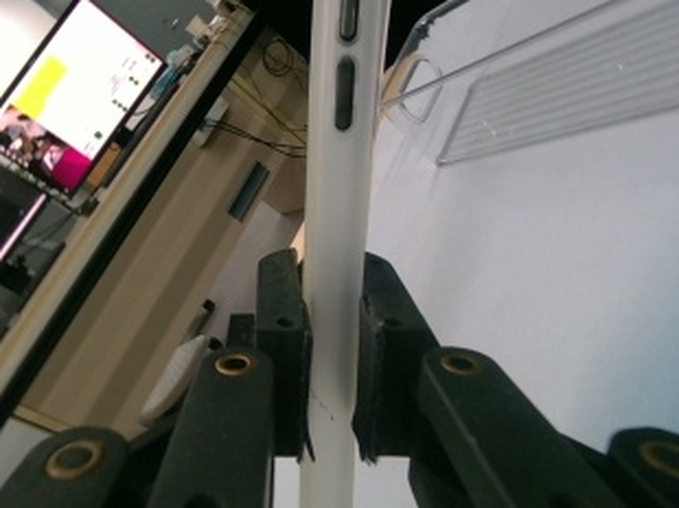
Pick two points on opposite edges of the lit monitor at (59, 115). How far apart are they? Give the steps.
Real size: about 60.9 cm
Edges: (21, 168), (124, 28)
Size in pixels = sqrt((124 - 21)^2 + (168 - 28)^2) = 174 px
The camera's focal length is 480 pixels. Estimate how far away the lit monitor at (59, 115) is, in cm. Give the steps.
Depth = focal length * real size / size in pixels = 480 * 60.9 / 174 = 168.0 cm
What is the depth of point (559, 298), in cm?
23.4
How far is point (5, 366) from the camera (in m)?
1.21
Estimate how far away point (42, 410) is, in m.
1.29
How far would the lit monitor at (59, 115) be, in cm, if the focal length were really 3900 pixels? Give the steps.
Depth = focal length * real size / size in pixels = 3900 * 60.9 / 174 = 1365.0 cm
